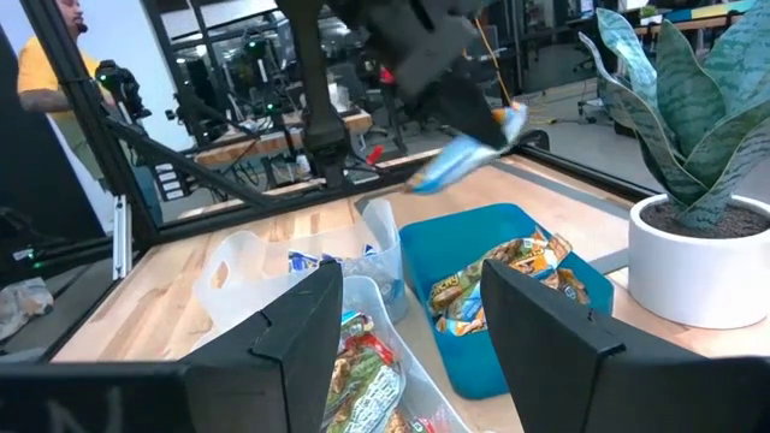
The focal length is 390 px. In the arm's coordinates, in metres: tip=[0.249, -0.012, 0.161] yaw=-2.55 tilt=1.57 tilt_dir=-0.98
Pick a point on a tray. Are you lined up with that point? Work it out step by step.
Tray: pixel (475, 235)
Spot straight below the gripper: below the image
Offset right in the image ~ 0.060 m
Offset up in the image ~ 0.289 m
Image right, in the arm's axes = (cos(yaw), sin(yaw)) = (cos(-2.55), sin(-2.55)) = (-0.830, -0.558)
Image up, in the arm's axes = (-sin(yaw), cos(yaw)) = (0.558, -0.830)
Move = offset right * image right + offset up * image up = 0.060 * (-0.830, -0.558) + 0.289 * (0.558, -0.830) = (0.111, -0.273) m
Goal = tip + move = (0.249, -0.012) + (0.111, -0.273) = (0.360, -0.285) m
Length of the move = sqrt(0.111**2 + (-0.273)**2) = 0.295 m
Lined up (within 0.02 m)? 0.295 >= 0.02, so no
